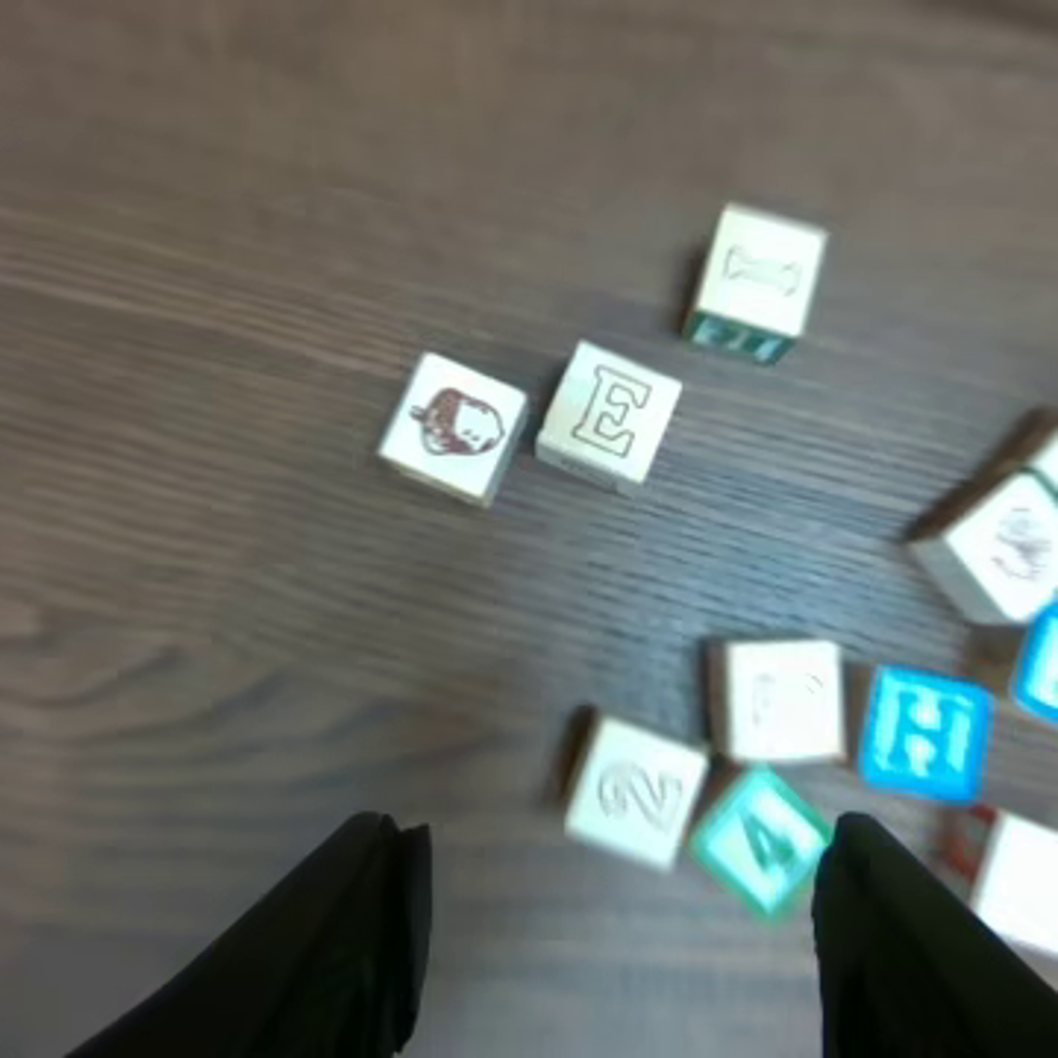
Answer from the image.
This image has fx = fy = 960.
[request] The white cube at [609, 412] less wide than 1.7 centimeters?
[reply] No.
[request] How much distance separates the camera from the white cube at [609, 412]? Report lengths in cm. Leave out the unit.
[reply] 25.3
